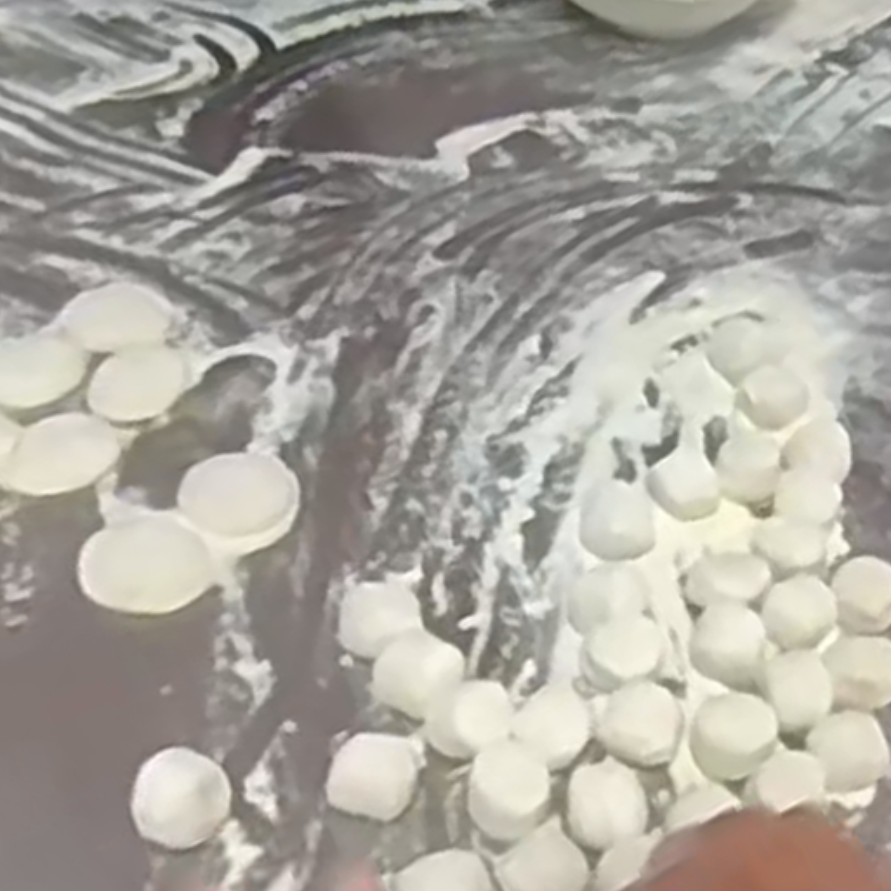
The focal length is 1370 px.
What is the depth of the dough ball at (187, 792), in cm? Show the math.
Opposite edges: (180, 746), (180, 851)
Real size ≈ 3.2 cm
Apparent size = 851 − 746 = 105 px
Distance from the camera = focal length × real size ÷ apparent size = 1370 × 3.2 ÷ 105 = 41.8 cm
